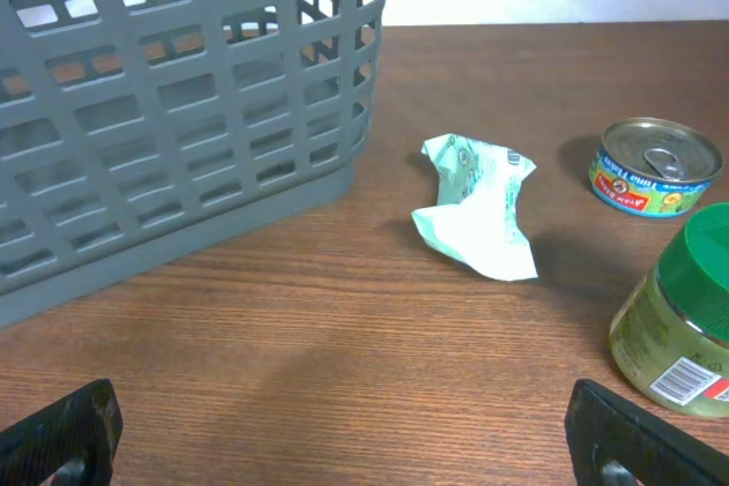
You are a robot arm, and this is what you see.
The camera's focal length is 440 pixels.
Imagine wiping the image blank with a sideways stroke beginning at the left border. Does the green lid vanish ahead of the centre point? No
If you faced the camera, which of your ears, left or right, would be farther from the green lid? Right
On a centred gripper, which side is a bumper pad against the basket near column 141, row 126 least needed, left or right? Right
